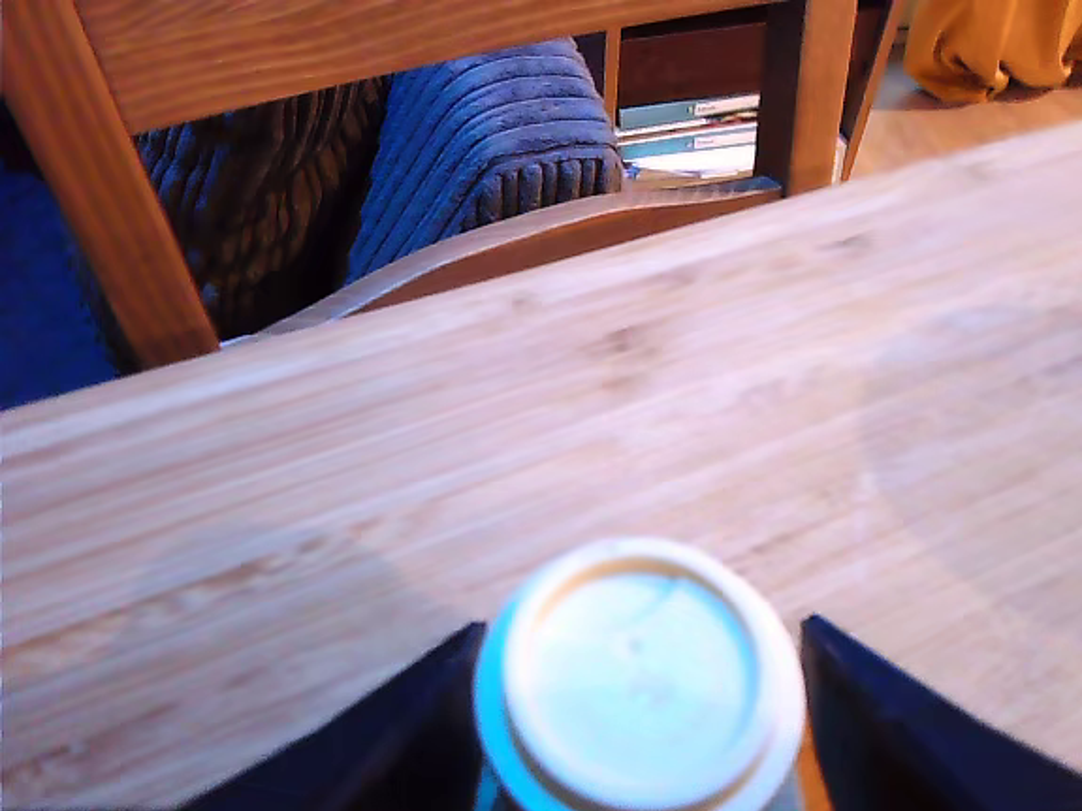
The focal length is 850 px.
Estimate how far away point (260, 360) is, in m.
0.177
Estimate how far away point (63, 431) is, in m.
0.164
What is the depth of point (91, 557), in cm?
14.8
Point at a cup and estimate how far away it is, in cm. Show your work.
Pixel: (636, 682)
Opposite edges: (507, 607), (772, 796)
Size in pixels = √((772 − 507)² + (796 − 607)²) = 325 px
Real size ≈ 3.5 cm
Depth = focal length × real size / size in pixels = 850 × 3.5 / 325 = 9.2 cm
